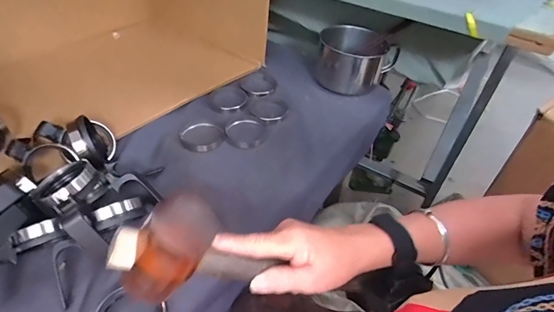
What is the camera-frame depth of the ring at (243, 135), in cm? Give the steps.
Edges: (225, 131), (265, 131)
True span across the view ≈ 7.0 cm
Span in pixels = 265 - 225 = 40 px
Focal length ≈ 340 px
Distance from the camera = focal length * true span / span in pixels = 340 * 7.0 / 40 = 59.5 cm
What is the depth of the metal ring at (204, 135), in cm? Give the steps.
Edges: (179, 137), (224, 137)
True span across the view ≈ 7.6 cm
Span in pixels = 224 - 179 = 45 px
Distance from the camera = focal length * true span / span in pixels = 340 * 7.6 / 45 = 57.4 cm
